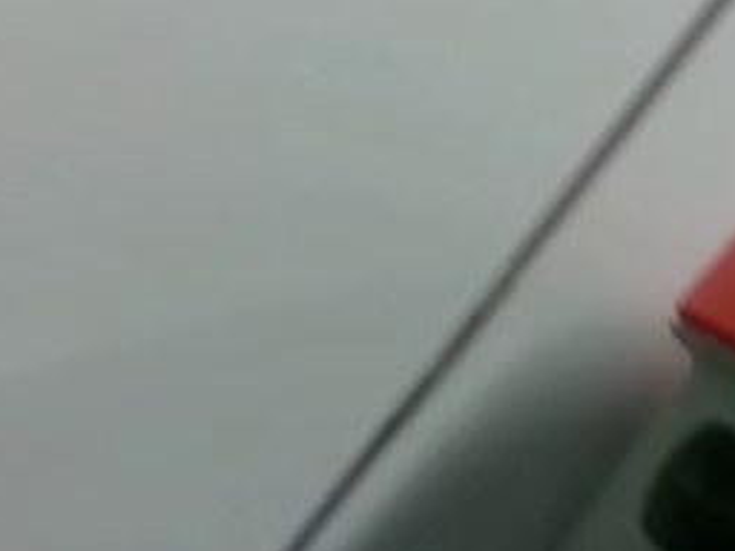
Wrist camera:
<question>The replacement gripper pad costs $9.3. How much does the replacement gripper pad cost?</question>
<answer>The replacement gripper pad costs $9.3.</answer>
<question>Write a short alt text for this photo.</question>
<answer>A blurry close-up of a pale surface crossed by a dark diagonal line, with part of a red object and a dark shape at the right edge.</answer>
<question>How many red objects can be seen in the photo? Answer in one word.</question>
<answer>One</answer>
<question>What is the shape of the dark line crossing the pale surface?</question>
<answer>It is a long, thin, nearly straight line.</answer>
<question>What is the distance between the camera and point x=176, y=517? Tell me briefly.</question>
<answer>Close to 42.8 centimeters.</answer>
